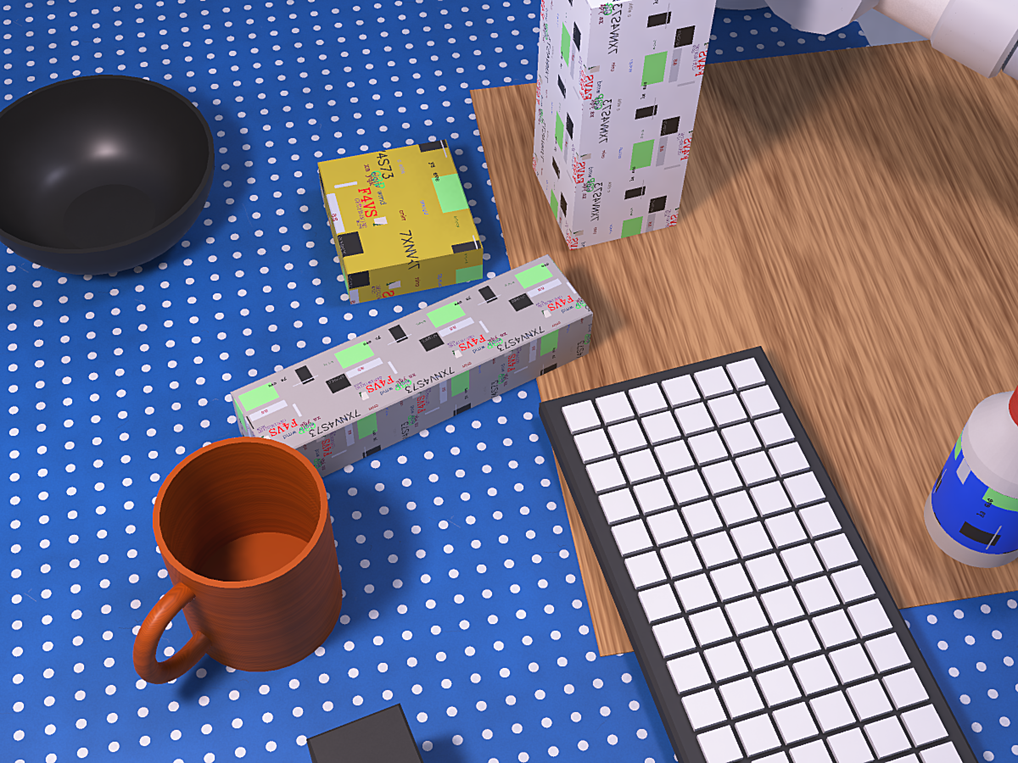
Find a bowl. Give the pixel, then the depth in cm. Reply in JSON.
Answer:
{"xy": [101, 173], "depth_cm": 86.2}

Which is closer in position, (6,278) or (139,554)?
(139,554)

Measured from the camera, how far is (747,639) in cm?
68.2

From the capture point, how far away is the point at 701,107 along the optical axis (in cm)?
91.1

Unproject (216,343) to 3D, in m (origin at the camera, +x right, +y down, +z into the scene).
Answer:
(-0.164, -0.021, 0.798)

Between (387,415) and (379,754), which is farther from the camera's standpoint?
(387,415)

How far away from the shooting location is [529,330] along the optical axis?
0.758m

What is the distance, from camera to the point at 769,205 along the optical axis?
2.836ft

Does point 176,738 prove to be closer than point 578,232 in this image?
Yes

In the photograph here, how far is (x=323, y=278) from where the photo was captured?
82.6cm

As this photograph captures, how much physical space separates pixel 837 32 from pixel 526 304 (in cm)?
34.3

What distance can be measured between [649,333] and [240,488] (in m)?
0.254

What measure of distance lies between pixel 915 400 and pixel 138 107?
1.590 ft

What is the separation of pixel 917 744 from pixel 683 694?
10.9 cm

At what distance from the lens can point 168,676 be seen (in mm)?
649

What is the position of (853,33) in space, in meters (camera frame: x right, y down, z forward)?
(0.232, -0.234, 0.956)

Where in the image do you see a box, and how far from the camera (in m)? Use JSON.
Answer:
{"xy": [400, 221], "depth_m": 0.814}

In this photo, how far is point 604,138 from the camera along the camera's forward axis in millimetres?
770

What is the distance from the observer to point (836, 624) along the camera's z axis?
0.688 metres
